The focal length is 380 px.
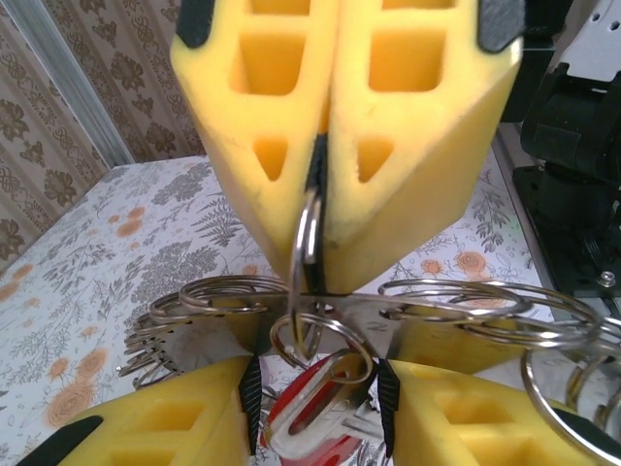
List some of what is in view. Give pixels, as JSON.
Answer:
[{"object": "thin split ring", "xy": [305, 238]}]

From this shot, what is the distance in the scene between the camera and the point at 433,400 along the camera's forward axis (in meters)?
0.068

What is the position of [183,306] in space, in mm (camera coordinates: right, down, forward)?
(-27, 15, 79)

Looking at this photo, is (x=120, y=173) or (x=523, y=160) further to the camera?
(x=120, y=173)

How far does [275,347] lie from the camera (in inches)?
3.23

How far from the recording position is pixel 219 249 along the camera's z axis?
48.7 centimetres

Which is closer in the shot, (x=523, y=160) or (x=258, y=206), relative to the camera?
(x=258, y=206)

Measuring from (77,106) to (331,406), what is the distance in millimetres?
846

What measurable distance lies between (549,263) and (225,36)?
38.3cm

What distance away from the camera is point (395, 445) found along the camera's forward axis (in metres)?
0.081

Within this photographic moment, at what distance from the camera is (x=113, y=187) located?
27.53 inches

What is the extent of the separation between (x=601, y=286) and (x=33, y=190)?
0.814 metres

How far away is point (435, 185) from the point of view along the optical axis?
0.180 ft

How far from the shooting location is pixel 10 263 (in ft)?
1.953

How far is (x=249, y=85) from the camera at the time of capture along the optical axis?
0.202 feet

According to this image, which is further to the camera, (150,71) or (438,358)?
(150,71)

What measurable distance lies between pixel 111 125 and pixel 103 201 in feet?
0.671

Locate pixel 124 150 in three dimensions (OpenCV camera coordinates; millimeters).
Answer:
(-409, -179, 812)
